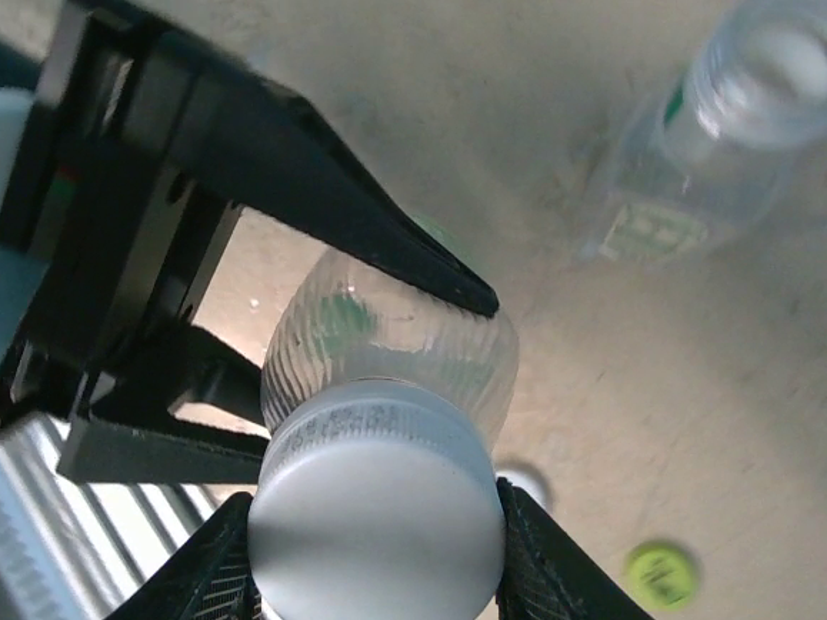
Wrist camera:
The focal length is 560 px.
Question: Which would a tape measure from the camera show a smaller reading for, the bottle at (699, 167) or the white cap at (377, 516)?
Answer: The white cap

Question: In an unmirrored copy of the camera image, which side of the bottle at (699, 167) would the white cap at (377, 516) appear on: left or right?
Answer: Left

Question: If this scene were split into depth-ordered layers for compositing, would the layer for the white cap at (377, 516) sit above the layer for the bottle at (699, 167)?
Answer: Yes

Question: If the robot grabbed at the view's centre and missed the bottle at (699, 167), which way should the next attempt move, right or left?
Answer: Right

